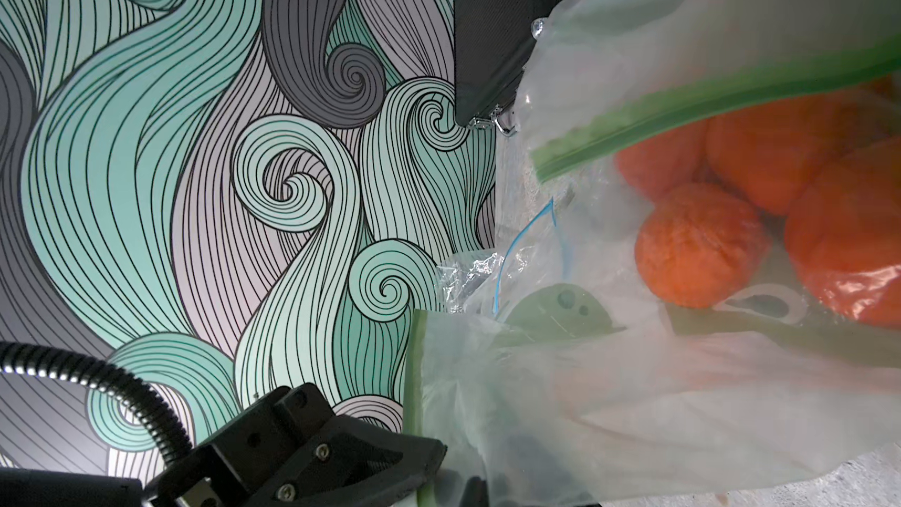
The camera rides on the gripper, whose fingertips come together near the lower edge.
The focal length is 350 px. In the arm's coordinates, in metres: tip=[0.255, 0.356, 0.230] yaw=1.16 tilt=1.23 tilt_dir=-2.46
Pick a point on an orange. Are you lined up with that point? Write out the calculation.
Orange: at (703, 241)
Spot straight below the gripper: (898, 400)
Offset right in the picture ≈ -0.046 m
Offset up in the picture ≈ 0.076 m
Picture right, in the arm's axes = (cos(yaw), sin(yaw)) = (cos(1.16), sin(1.16)) = (0.399, 0.917)
Picture up, in the arm's axes = (-sin(yaw), cos(yaw)) = (-0.917, 0.399)
Move = offset right × picture right + offset up × picture up = -0.046 × (0.399, 0.917) + 0.076 × (-0.917, 0.399) = (-0.088, -0.012) m
New position = tip + move = (0.255, 0.356) + (-0.088, -0.012) = (0.167, 0.344) m
Length of the move = √((-0.088)² + (-0.012)²) = 0.089 m
Lined up (within 0.02 m)? 0.089 ≥ 0.02, so no
